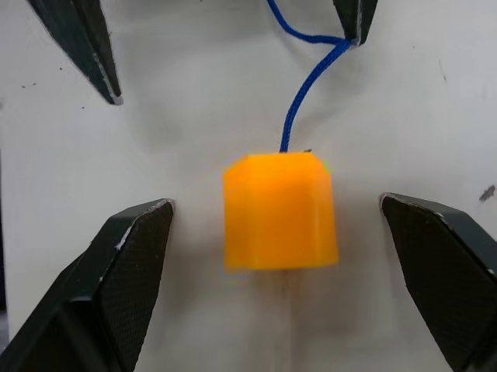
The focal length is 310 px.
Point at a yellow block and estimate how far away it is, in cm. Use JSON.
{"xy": [278, 197], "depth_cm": 7.6}
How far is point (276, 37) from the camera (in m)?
0.12
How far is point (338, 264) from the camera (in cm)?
9.6
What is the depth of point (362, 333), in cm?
9.0
